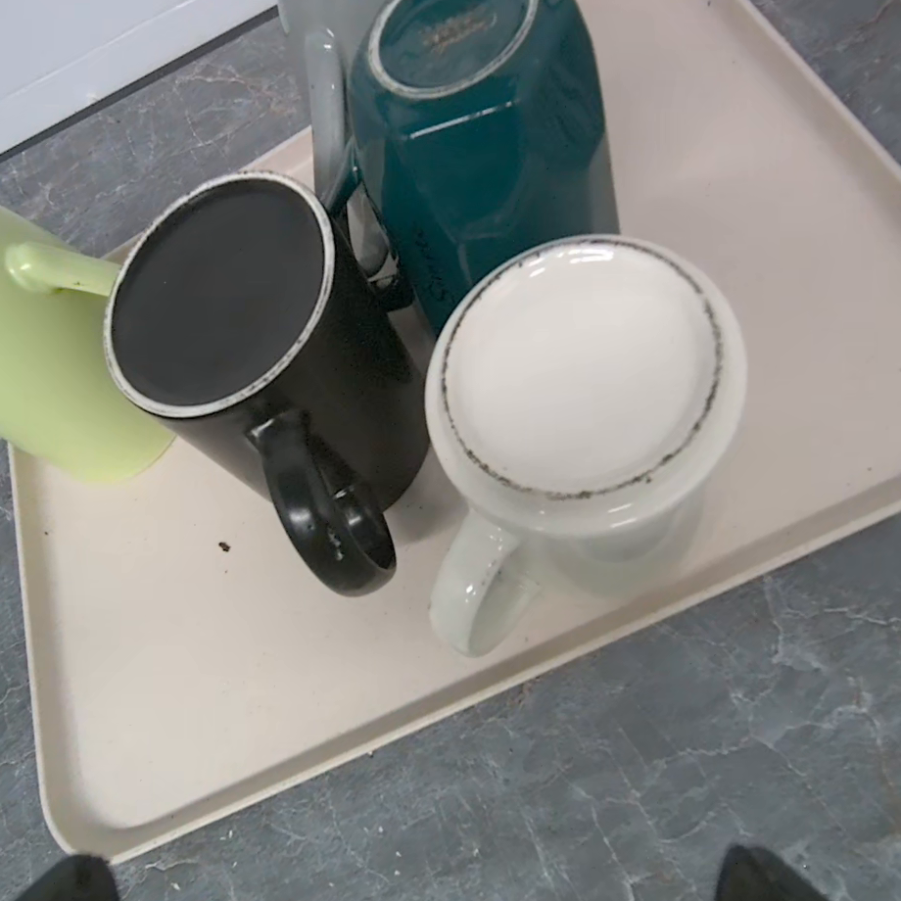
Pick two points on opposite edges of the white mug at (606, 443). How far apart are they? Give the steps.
Real span ≈ 7.4 cm
Endpoints: (433, 447), (732, 441)
Span in pixels = √((732 - 433)² + (447 - 441)²) = 299 px
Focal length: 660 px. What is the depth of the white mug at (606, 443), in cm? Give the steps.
Depth = focal length · real span / span in pixels = 660 · 7.4 / 299 = 16.3 cm
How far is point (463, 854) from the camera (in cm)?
22.0
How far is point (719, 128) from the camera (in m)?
0.268
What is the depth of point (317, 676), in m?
0.253
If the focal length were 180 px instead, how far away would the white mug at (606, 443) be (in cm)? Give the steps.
Depth = focal length · real span / span in pixels = 180 · 7.4 / 299 = 4.5 cm
